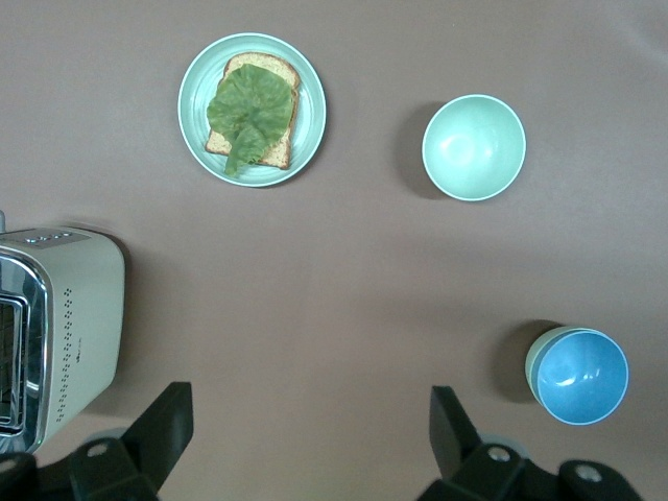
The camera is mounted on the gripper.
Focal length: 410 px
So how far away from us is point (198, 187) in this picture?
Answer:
about 58.2cm
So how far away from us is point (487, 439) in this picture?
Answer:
about 64.9cm
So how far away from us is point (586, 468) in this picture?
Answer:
about 9.6cm
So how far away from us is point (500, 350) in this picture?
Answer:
about 62.4cm
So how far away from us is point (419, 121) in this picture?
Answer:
about 56.8cm
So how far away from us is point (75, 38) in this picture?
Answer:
about 54.6cm
